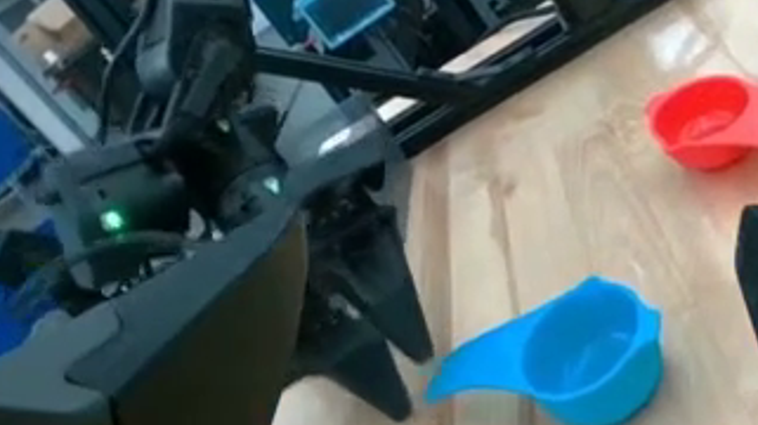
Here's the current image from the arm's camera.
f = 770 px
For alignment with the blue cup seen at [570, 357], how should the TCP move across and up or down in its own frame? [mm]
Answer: The sideways and vertical offset from the gripper's axis to the blue cup seen at [570, 357] is 49 millimeters right and 186 millimeters down.
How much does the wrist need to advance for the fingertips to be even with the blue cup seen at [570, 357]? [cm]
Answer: Roughly 20.4 centimeters ahead of the tips.
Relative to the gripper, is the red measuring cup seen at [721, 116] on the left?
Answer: No.
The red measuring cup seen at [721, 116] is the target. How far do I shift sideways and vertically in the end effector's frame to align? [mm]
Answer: To center the red measuring cup seen at [721, 116] on the tool axis, the gripper moves 150 millimeters right and 107 millimeters down.
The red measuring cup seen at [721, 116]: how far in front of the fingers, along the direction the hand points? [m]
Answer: The red measuring cup seen at [721, 116] is 0.319 meters ahead.
